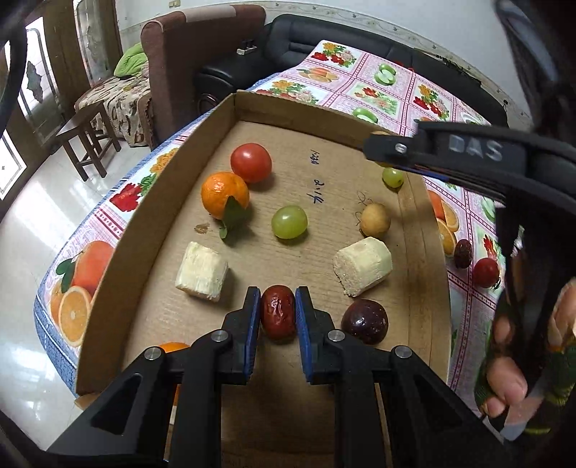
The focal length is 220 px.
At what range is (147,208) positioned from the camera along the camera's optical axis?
0.416ft

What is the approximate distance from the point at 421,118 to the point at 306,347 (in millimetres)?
460

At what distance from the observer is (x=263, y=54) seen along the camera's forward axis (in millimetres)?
1131

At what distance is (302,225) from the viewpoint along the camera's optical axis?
0.492 ft

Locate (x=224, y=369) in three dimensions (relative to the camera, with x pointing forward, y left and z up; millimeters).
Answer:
(66, 18, -47)

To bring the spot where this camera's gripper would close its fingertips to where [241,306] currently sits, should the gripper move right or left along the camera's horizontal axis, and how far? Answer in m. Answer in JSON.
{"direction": "left", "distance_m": 0.022}

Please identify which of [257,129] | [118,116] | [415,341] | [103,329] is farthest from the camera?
[118,116]

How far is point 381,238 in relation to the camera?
0.566 feet

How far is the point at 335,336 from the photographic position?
78 mm

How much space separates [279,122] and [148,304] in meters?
0.223

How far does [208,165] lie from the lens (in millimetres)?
192

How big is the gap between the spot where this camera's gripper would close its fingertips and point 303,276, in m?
0.025

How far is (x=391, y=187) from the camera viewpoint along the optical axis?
0.205 m

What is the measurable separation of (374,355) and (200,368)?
6.4 cm

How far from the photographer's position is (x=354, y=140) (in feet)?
0.744

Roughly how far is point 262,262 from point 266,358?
6.3 centimetres

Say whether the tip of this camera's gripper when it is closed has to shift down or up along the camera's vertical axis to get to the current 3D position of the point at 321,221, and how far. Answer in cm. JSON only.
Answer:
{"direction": "up", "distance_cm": 4.6}

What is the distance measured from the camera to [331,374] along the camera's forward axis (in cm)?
6.6

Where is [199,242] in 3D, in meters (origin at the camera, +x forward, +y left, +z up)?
(0.151, 0.055, -0.004)

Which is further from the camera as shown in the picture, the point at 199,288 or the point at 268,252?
the point at 268,252

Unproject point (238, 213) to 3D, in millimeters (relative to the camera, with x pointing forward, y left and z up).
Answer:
(135, 24, 14)

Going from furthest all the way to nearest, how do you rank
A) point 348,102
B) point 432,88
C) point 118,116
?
point 118,116 → point 432,88 → point 348,102

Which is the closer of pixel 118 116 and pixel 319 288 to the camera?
pixel 319 288

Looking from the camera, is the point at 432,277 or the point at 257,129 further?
the point at 257,129

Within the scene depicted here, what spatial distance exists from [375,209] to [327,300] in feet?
0.257

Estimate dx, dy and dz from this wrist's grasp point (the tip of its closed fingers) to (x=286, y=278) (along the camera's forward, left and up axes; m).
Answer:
(0.014, -0.006, 0.007)

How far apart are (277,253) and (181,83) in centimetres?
131.1
